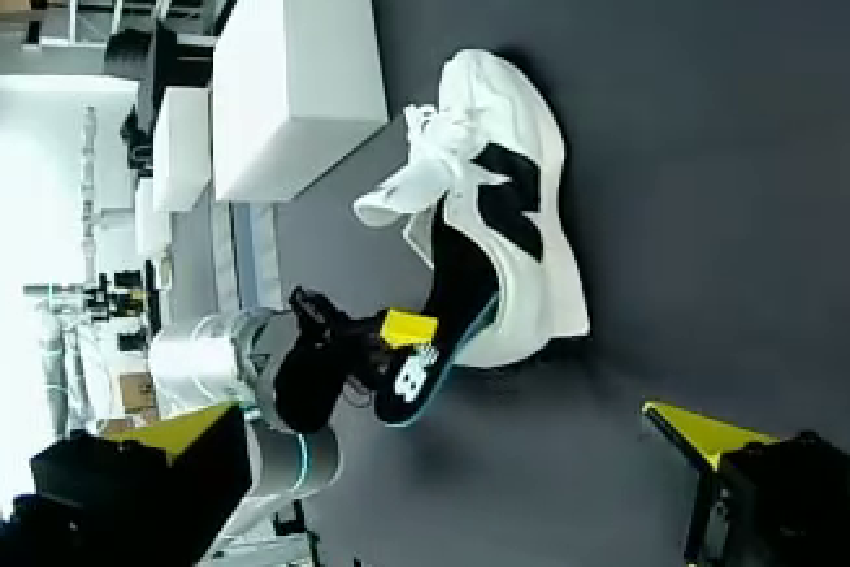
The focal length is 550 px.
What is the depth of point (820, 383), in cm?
28.2
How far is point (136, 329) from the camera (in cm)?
378.0
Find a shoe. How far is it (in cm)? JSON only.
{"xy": [476, 191], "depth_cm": 43.1}
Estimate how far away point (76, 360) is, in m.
1.995
